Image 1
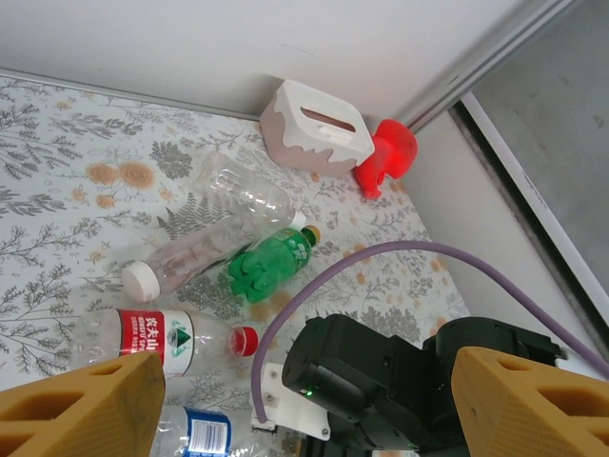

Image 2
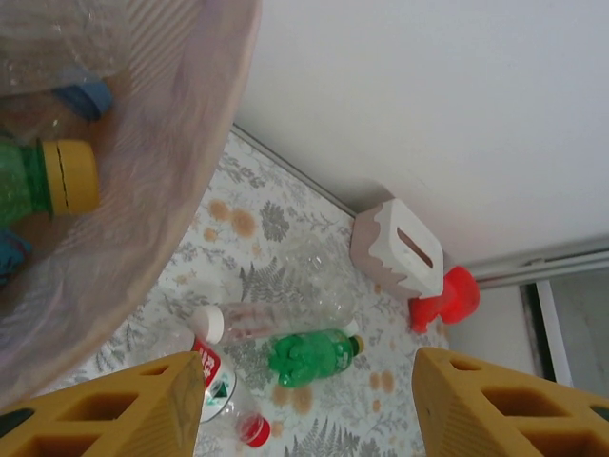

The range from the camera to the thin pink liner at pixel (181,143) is 118 millimetres.
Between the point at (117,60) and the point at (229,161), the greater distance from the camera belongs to the point at (229,161).
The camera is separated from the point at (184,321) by 414 millimetres.
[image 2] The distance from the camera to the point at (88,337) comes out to 76 millimetres.
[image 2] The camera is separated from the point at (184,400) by 81 millimetres.
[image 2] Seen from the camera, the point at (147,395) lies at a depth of 69 millimetres.
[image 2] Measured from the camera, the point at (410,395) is 698 millimetres away.
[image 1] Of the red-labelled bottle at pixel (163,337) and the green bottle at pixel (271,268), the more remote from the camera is the green bottle.
